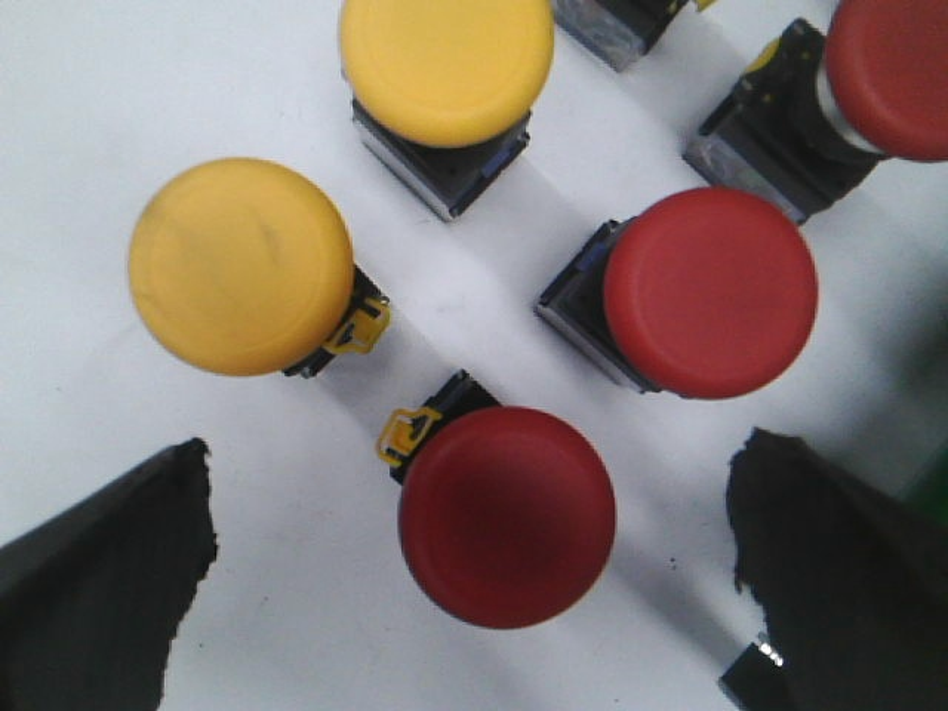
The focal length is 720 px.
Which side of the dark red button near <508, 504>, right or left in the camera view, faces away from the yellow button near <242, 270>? Right.
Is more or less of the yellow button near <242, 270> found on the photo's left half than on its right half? More.
